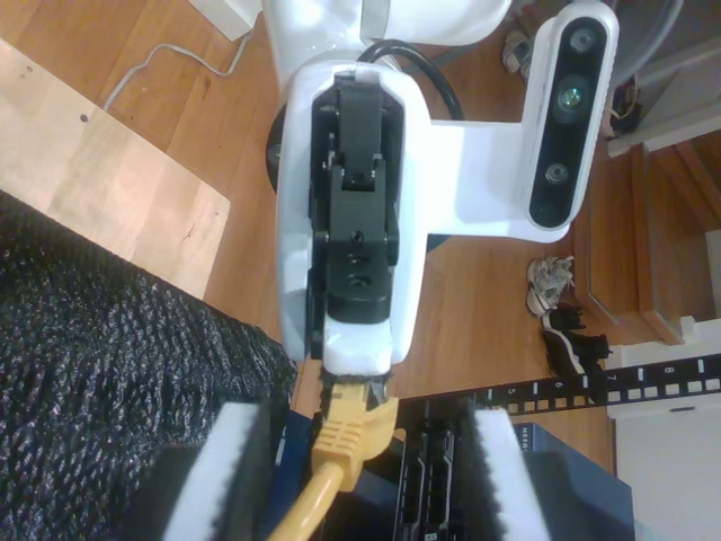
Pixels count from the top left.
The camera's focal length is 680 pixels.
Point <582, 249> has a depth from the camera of 116.5 inches.
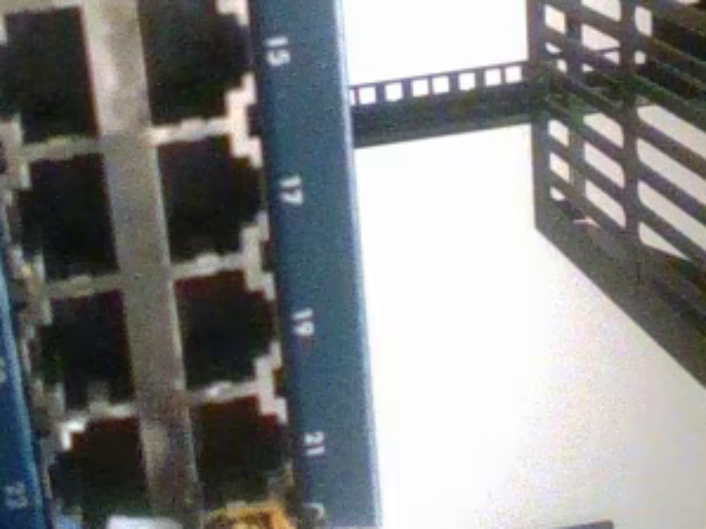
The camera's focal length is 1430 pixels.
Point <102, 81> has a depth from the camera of 5.3 inches.
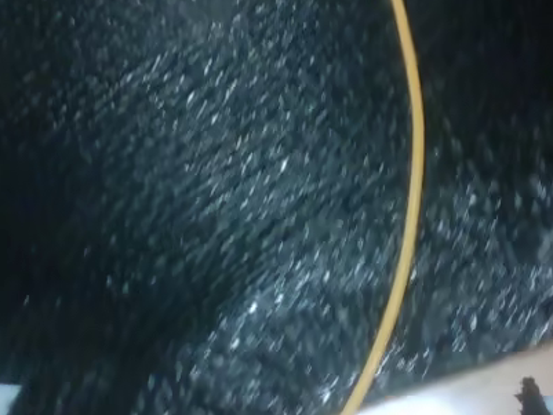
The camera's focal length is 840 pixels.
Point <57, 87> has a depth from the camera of 18.1 inches.
